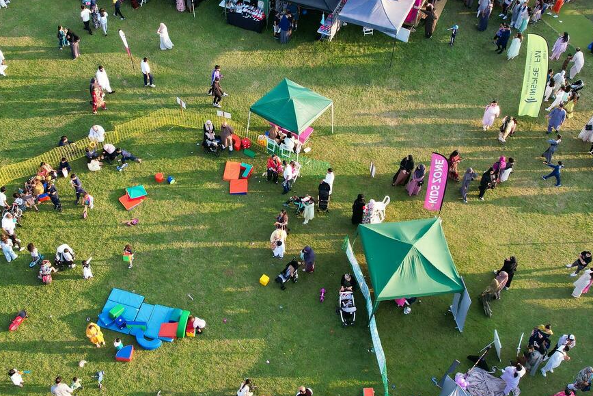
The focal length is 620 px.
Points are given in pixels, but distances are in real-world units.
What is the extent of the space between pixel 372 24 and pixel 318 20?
3310 millimetres

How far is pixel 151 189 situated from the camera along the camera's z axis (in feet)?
65.5

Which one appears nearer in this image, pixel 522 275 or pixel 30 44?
pixel 522 275

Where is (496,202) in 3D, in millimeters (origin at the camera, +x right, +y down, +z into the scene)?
(6395, 99, 20493)

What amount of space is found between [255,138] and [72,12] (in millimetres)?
10732

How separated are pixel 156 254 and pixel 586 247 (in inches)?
513

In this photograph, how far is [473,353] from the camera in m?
17.1

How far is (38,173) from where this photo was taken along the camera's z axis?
64.0 feet

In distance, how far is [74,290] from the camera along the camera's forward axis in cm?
1748

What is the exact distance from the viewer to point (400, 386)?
54.0ft

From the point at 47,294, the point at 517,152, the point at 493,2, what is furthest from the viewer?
the point at 493,2

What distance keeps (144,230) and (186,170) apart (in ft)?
8.94

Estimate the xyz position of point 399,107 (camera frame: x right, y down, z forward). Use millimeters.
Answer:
(3761, -3375, 22942)

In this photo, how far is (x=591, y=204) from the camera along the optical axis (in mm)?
20714

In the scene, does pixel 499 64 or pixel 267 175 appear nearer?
pixel 267 175

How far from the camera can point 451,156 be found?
66.3ft

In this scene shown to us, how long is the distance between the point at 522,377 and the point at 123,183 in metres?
13.0

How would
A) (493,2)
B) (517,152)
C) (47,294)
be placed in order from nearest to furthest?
(47,294) < (517,152) < (493,2)

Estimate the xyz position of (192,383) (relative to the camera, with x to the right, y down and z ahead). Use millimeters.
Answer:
(-2683, 4739, 16000)

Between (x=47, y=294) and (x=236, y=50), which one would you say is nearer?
(x=47, y=294)

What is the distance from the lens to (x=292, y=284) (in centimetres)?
1803

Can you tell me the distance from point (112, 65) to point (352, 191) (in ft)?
35.3

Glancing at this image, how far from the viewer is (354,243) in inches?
750
